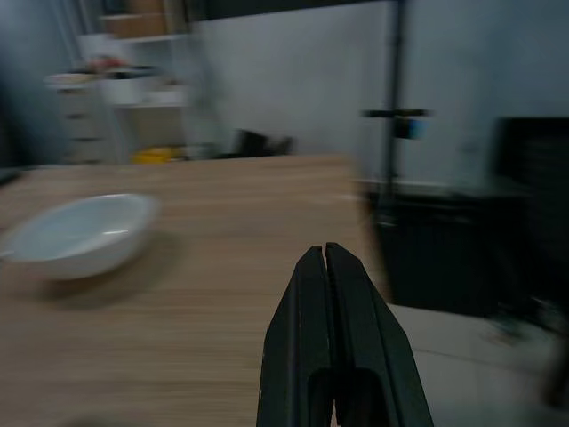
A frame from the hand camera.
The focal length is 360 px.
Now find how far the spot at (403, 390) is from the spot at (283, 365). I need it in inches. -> It's about 0.8 inches.
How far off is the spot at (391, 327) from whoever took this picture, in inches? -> Depth: 3.0 inches.
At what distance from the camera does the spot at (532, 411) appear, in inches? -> I'd estimate 33.9 inches.
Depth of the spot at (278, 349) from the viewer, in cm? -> It's 7.1 centimetres away.
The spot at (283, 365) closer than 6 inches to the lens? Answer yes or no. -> Yes
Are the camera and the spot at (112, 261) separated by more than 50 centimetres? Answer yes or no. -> No
